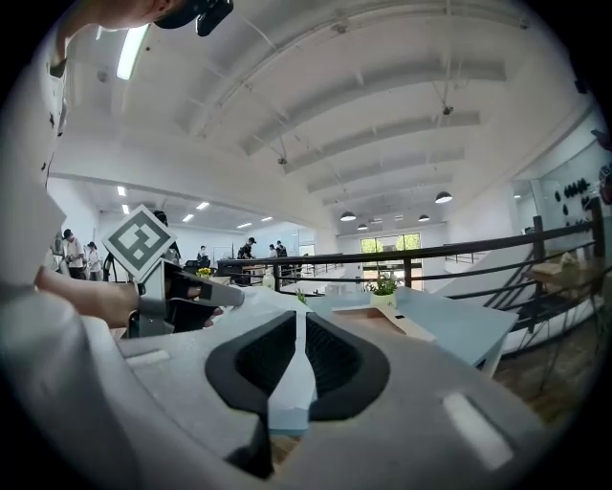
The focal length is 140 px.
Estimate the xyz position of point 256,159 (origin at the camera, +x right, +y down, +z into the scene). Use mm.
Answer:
(-1268, -2227, 3487)

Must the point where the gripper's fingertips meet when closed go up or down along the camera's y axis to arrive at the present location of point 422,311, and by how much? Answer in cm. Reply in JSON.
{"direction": "down", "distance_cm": 25.2}

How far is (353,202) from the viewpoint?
246.60 inches

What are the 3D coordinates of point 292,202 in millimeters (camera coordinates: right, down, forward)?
(-400, -1342, 4764)

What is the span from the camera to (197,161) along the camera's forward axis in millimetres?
2265

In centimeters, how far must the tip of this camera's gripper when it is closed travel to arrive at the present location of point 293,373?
31.2

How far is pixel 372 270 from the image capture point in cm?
731.7

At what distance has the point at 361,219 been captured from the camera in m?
6.66

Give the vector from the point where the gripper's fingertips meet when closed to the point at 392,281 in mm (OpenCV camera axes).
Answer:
(415, 129, 490)

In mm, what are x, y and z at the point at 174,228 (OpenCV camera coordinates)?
(-5329, -579, 4796)

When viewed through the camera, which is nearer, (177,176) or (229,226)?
(177,176)

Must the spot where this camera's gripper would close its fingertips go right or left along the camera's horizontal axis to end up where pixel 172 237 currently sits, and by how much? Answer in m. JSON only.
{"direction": "left", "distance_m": 0.142}

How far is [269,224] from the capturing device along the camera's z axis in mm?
6289

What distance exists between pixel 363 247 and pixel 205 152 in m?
6.93

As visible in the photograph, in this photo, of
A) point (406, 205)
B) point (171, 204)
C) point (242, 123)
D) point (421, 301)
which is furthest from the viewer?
point (406, 205)

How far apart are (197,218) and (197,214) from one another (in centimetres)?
27.0

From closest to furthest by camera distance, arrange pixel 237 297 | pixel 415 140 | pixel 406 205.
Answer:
pixel 237 297 → pixel 415 140 → pixel 406 205

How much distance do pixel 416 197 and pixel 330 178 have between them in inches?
153.55

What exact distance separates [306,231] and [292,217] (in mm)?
1679

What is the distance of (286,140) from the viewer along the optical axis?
309.0 centimetres

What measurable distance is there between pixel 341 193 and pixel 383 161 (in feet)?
7.10

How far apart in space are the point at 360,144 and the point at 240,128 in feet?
9.21

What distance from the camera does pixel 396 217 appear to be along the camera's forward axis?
6.02m

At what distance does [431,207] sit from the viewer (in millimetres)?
5236

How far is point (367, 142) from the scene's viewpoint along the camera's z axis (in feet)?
9.82

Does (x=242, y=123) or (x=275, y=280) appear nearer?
(x=275, y=280)

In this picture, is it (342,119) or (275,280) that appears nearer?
(275,280)
